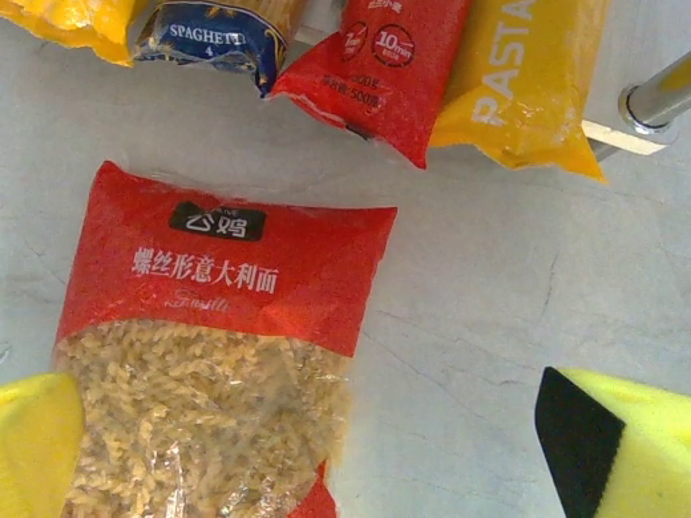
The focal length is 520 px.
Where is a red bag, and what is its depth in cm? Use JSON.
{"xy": [209, 328], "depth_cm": 26.2}
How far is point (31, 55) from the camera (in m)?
0.350
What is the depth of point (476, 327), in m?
0.313
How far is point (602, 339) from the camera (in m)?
0.316
